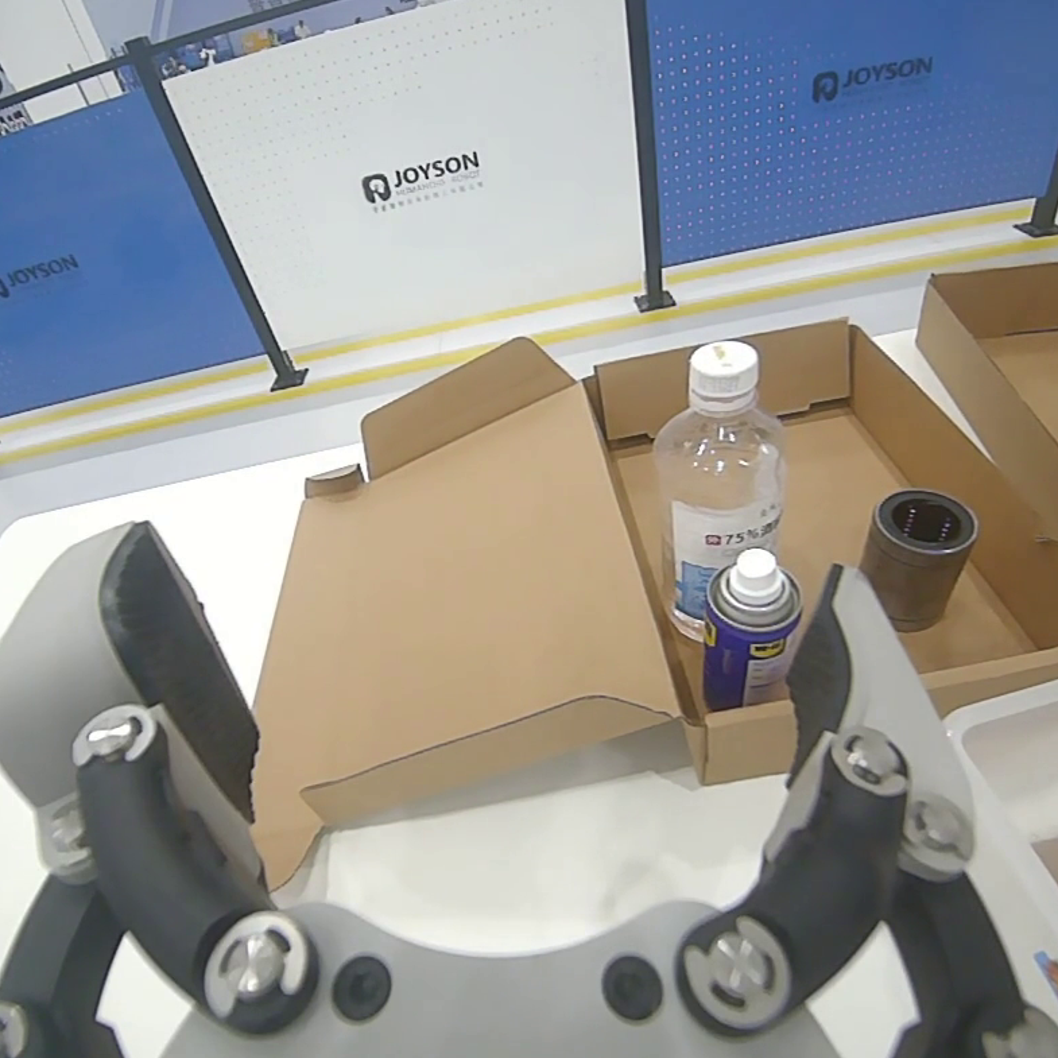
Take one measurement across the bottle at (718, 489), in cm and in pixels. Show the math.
Real span: about 5.9 cm
Edge pixels: (662, 494), (783, 485)
Span in the image = sqrt((783 - 662)^2 + (494 - 485)^2) = 121 px
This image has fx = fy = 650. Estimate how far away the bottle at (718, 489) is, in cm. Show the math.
Distance = focal length * real span / span in the image = 650 * 5.9 / 121 = 31.7 cm
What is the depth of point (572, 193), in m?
2.197
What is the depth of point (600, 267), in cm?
238.3
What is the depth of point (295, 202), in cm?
217.2
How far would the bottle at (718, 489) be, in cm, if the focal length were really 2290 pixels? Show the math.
Distance = focal length * real span / span in the image = 2290 * 5.9 / 121 = 111.7 cm
